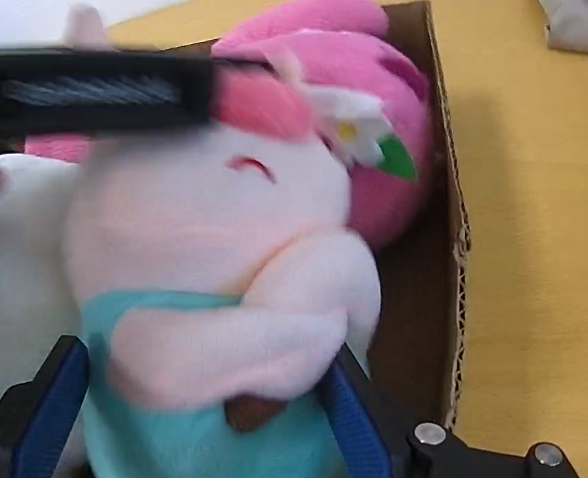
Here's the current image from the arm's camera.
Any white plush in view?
Yes
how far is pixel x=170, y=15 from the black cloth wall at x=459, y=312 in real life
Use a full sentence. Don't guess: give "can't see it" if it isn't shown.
can't see it
